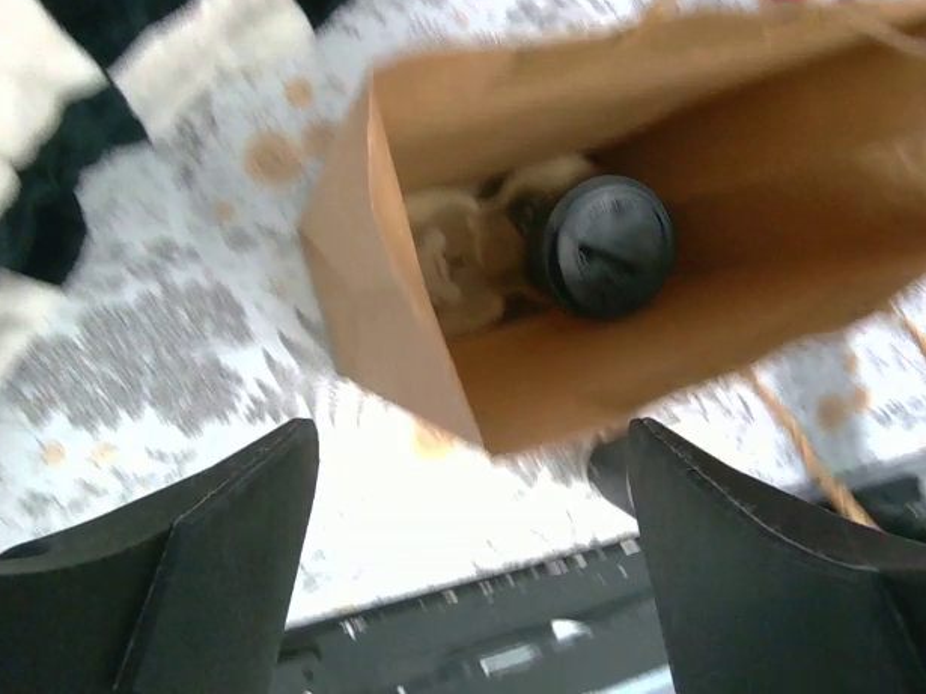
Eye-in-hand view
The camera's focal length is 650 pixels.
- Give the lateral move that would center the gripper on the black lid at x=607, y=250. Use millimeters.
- To line the gripper up with the black lid at x=607, y=250, it needs to move 78 mm right.
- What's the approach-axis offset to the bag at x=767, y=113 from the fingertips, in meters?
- Along the gripper's pointing direction, the bag at x=767, y=113 lies ahead of the fingertips by 0.228 m.
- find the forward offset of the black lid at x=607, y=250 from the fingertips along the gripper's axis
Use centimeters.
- To be level with the black lid at x=607, y=250, the gripper must still advance 21.8 cm.
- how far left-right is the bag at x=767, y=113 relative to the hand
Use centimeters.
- The side-to-side move that centers the gripper on the bag at x=767, y=113 is 15.1 cm right.
